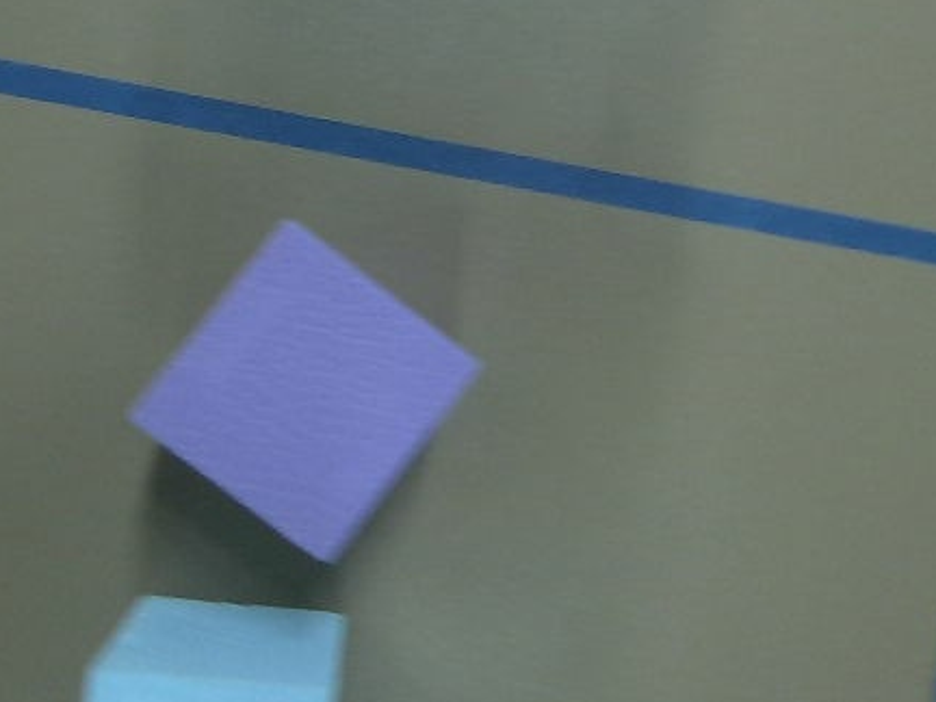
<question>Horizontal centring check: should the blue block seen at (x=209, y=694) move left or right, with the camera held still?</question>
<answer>right</answer>
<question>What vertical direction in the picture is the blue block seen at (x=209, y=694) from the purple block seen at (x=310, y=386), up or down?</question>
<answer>down</answer>
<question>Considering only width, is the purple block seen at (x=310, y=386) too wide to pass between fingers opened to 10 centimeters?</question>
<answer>no</answer>
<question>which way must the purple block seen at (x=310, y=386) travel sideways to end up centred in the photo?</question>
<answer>right</answer>
